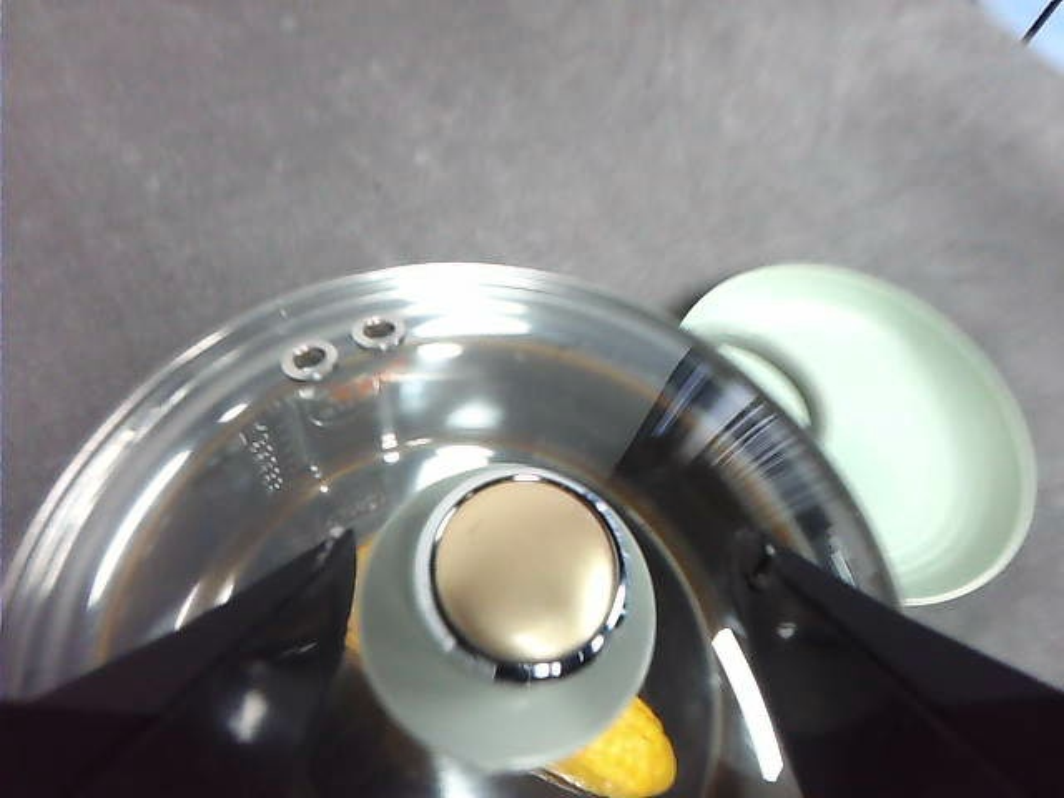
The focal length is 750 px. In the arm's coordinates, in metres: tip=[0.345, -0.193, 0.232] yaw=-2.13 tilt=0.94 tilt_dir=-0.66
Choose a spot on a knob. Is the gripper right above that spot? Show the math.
Knob: pixel (524, 576)
Where the gripper would land: (527, 599)
Error right in the picture ≈ 0.000 m
Error up in the picture ≈ 0.004 m
Picture right, in the arm's axes = (cos(yaw), sin(yaw)) = (cos(-2.13), sin(-2.13)) = (-0.531, -0.848)
Picture up, in the arm's axes = (-sin(yaw), cos(yaw)) = (0.848, -0.531)
Move = error right * picture right + error up * picture up = 0.000 * (-0.531, -0.848) + 0.004 * (0.848, -0.531) = (0.003, -0.002) m
Goal = tip + move = (0.345, -0.193) + (0.003, -0.002) = (0.348, -0.195) m
Distance to move = sqrt(0.003^2 + (-0.002)^2) = 0.004 m
Lined up (within 0.02 m)? 0.004 < 0.02, so yes
